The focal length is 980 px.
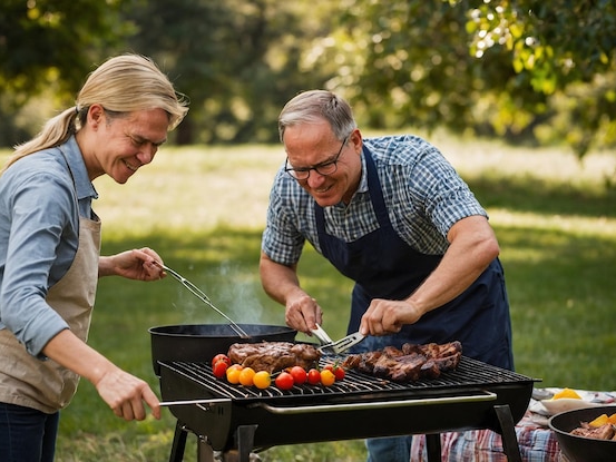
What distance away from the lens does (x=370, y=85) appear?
15.8 meters

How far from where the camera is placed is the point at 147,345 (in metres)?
9.07

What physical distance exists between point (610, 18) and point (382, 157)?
9.49 ft

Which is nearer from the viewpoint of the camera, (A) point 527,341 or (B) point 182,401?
(B) point 182,401

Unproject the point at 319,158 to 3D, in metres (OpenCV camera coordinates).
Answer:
(0.04, -0.29, 3.91)

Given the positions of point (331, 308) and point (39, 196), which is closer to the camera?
point (39, 196)

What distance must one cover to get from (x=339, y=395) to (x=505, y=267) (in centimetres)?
962

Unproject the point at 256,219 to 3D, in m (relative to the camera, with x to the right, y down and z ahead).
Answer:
(-0.88, -0.19, 16.79)

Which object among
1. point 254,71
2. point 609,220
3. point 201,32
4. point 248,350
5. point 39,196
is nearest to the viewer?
point 39,196

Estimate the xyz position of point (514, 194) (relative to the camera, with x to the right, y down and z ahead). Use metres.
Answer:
(4.03, -0.72, 19.28)

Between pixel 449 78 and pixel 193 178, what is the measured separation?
7.32 m

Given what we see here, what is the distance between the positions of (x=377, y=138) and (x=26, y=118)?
3808cm

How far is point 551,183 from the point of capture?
20684mm

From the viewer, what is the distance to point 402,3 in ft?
46.0

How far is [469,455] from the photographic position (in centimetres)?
438

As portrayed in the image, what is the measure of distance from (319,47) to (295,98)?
13841 mm

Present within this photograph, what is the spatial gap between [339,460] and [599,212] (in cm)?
1273

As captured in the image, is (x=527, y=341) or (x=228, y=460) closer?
(x=228, y=460)

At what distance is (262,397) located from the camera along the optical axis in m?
3.06

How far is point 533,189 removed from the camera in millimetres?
19894

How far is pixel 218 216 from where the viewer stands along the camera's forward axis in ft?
56.2

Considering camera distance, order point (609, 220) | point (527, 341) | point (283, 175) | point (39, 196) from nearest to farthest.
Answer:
point (39, 196), point (283, 175), point (527, 341), point (609, 220)

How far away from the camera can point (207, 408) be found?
10.7 feet
